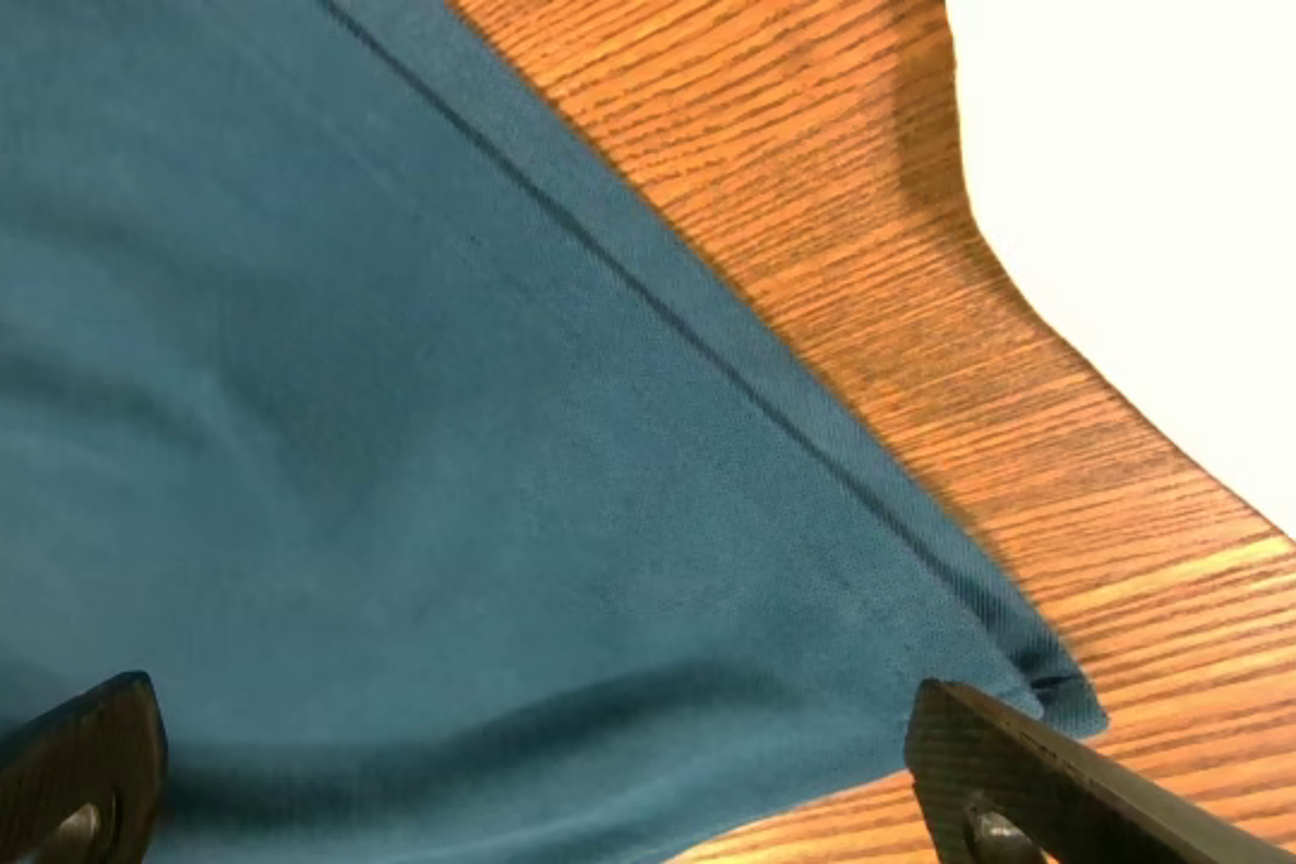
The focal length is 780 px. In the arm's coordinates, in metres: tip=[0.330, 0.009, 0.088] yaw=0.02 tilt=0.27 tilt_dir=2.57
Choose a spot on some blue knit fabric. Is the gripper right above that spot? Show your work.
Blue knit fabric: at (301, 418)
Going straight down, the gripper lands at: (647, 465)
Gap right in the picture ≈ -0.093 m
Gap up in the picture ≈ 0.005 m
Picture right, in the arm's axes = (cos(yaw), sin(yaw)) = (cos(0.02), sin(0.02)) = (1.000, 0.020)
Picture up, in the arm's axes = (-sin(yaw), cos(yaw)) = (-0.020, 1.000)
Move = gap right · picture right + gap up · picture up = -0.093 · (1.000, 0.020) + 0.005 · (-0.020, 1.000) = (-0.093, 0.003) m
Goal = tip + move = (0.330, 0.009) + (-0.093, 0.003) = (0.237, 0.012) m
Length of the move = √((-0.093)² + 0.003²) = 0.093 m
Lined up (within 0.02 m)? 0.093 ≥ 0.02, so no
